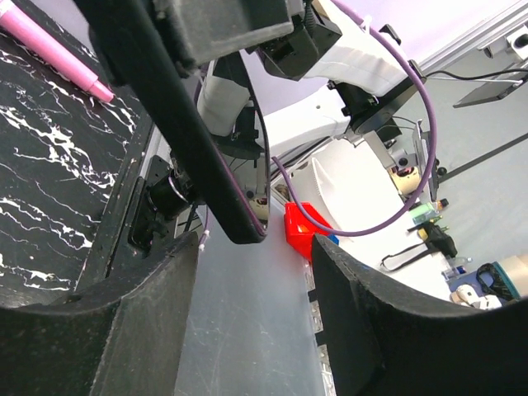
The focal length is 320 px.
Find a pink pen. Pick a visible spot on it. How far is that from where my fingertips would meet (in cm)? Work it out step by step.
Where the fingertips would meet: pixel (253, 240), depth ≈ 14.9 cm
Pink pen: pixel (15, 21), depth ≈ 43.8 cm
Ahead = object depth − fingertip depth = 43.8 − 14.9 = 28.9 cm
Right of the fingertips ≈ -33.1 cm
Down from the fingertips ≈ -26.4 cm
Total distance = √(ahead² + right² + down²) = √(28.9² + (-33.1)² + (-26.4)²) = 51.3 cm
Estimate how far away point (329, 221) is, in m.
1.089
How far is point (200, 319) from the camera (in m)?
0.478
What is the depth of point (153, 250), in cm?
46.9
